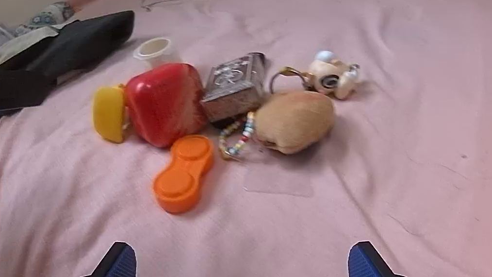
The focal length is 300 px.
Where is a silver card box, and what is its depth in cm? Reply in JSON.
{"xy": [236, 84], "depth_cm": 20.3}
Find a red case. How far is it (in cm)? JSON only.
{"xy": [166, 108], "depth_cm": 19.9}
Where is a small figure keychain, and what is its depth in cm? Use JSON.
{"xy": [331, 76], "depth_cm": 21.9}
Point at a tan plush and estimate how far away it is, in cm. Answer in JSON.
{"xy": [297, 121], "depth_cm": 17.7}
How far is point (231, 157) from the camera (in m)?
0.200
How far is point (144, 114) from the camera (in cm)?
20.0
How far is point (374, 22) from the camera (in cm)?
34.1
